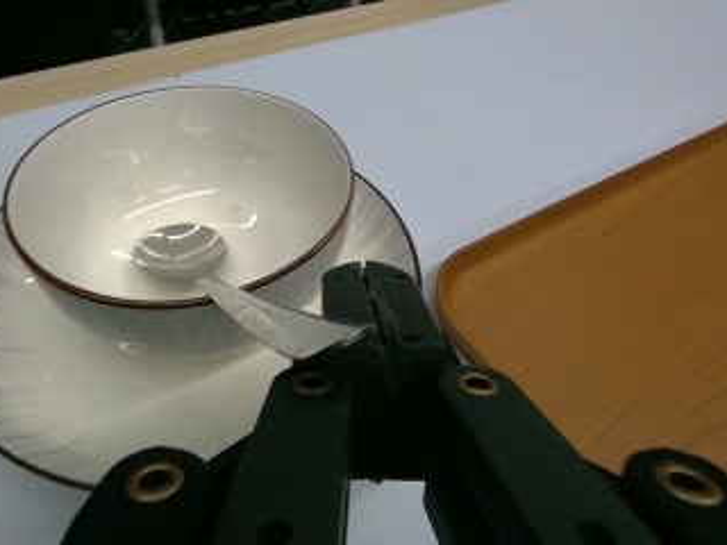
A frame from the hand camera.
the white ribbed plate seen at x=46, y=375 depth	6.7 in
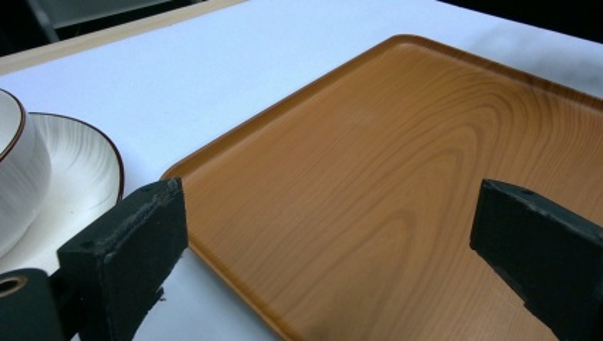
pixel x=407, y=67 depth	14.0 in
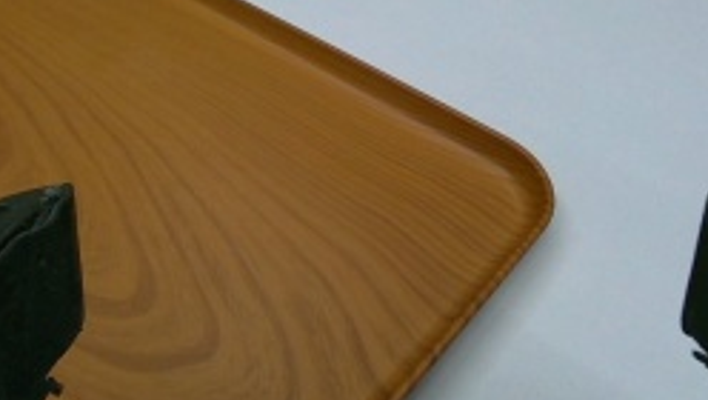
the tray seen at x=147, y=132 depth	9.7 in
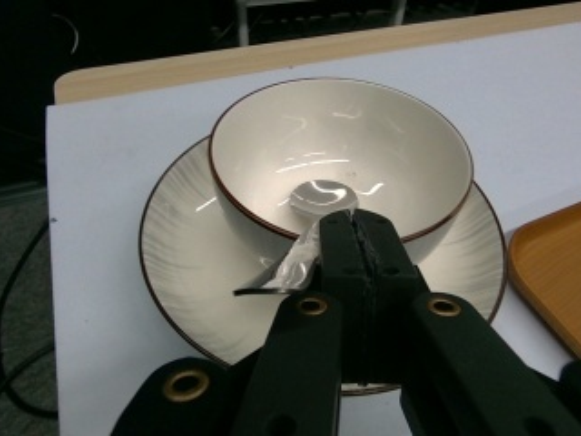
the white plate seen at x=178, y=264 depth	7.7 in
